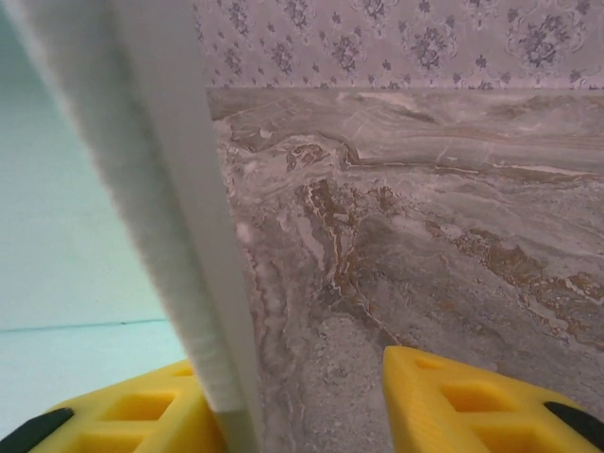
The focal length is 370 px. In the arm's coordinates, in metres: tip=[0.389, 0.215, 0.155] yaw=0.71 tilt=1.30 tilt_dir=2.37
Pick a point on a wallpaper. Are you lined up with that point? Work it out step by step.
Wallpaper: at (478, 44)
Spot straight below the gripper: below the picture
Gap right in the picture ~ 0.172 m
Gap up in the picture ~ 0.375 m
Picture right, in the arm's axes = (cos(yaw), sin(yaw)) = (cos(0.71), sin(0.71)) = (0.758, 0.652)
Picture up, in the arm's axes = (-sin(yaw), cos(yaw)) = (-0.652, 0.758)
Move = gap right * picture right + gap up * picture up = 0.172 * (0.758, 0.652) + 0.375 * (-0.652, 0.758) = (-0.114, 0.396) m
Target = tip + move = (0.389, 0.215) + (-0.114, 0.396) = (0.275, 0.611) m
Length of the move = sqrt((-0.114)**2 + 0.396**2) = 0.412 m
Lined up (within 0.02 m)? 0.412 >= 0.02, so no
